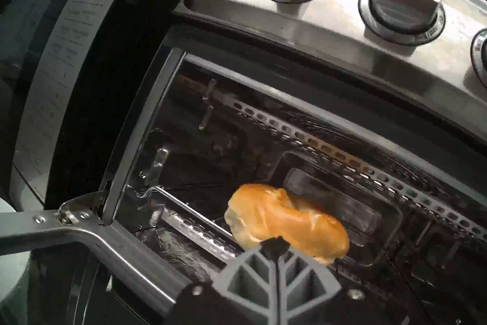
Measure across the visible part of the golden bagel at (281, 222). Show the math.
Real size ≈ 8.8 cm
Edge pixels: (226, 211), (348, 236)
Size in the image = √((348 − 226)² + (236 − 211)²) = 125 px
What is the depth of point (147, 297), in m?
0.144
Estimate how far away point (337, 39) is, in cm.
12.2
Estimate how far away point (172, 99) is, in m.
0.178
